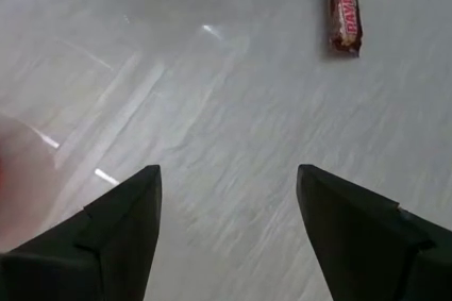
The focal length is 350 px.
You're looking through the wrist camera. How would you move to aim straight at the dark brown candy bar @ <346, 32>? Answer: 128mm right, then 29mm up.
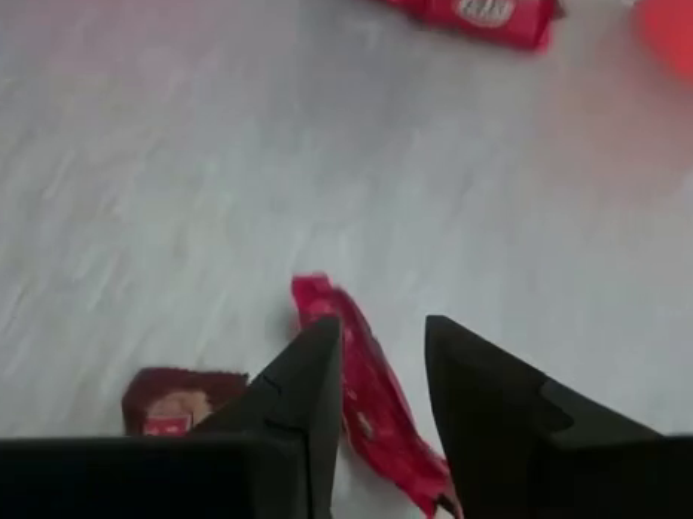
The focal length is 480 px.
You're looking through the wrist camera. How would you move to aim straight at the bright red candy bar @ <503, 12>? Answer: 85mm right, then 89mm up.
